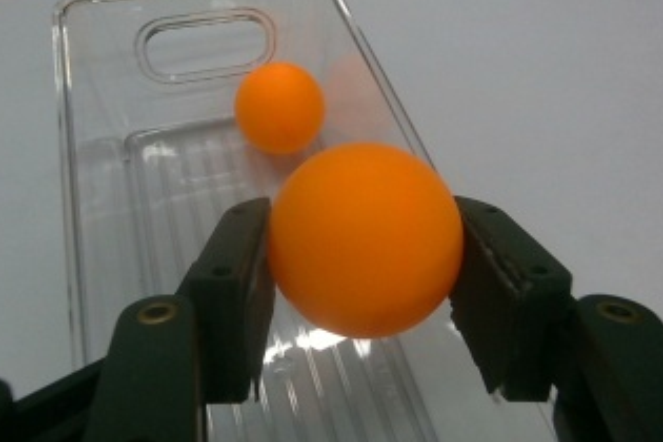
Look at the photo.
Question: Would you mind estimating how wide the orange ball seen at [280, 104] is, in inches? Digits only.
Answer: 1.5

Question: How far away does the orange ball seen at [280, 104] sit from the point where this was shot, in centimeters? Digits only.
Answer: 19.0

